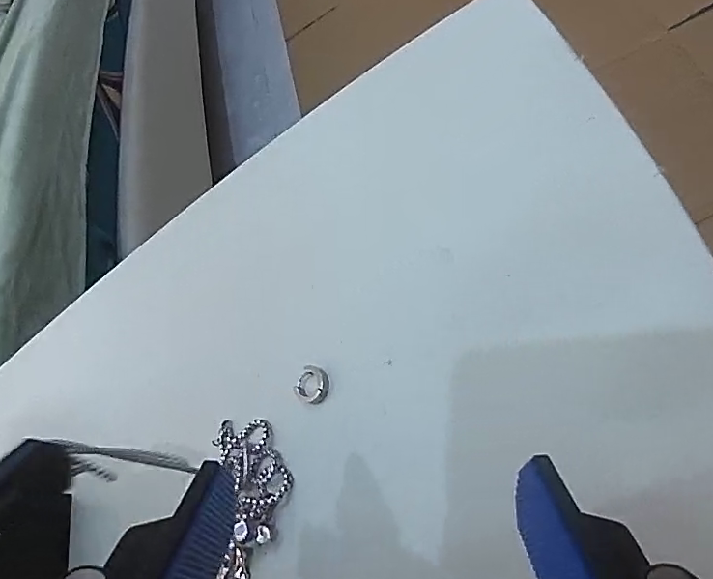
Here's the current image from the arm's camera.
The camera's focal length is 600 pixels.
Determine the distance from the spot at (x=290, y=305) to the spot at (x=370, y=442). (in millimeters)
Straight line: 66 mm.
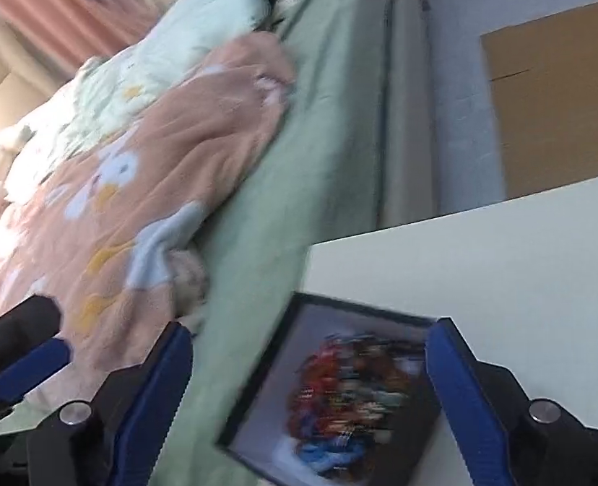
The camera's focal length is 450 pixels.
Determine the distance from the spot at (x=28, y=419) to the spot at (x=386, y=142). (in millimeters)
Straight line: 701 mm.
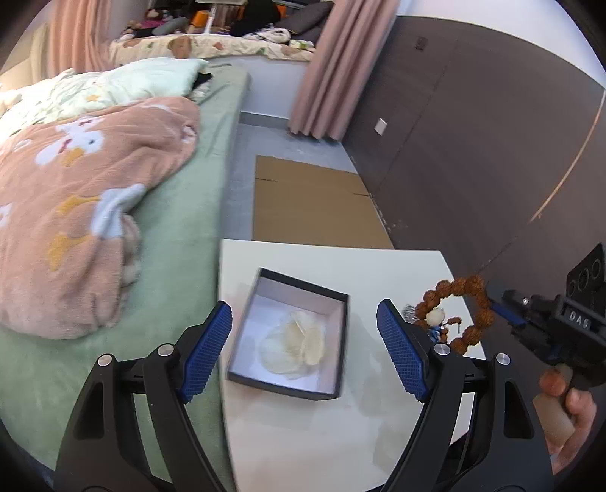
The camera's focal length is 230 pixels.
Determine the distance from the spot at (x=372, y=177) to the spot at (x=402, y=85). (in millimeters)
Straight line: 618 mm.
